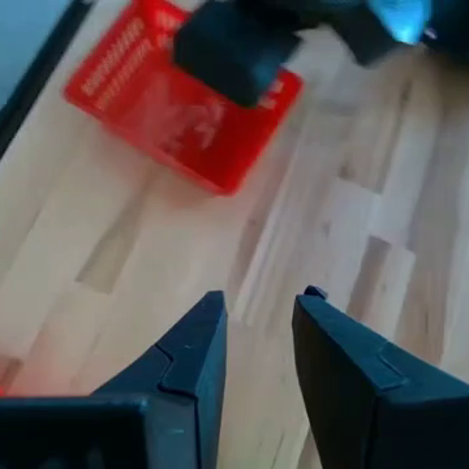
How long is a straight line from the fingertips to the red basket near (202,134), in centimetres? 28.6 cm.
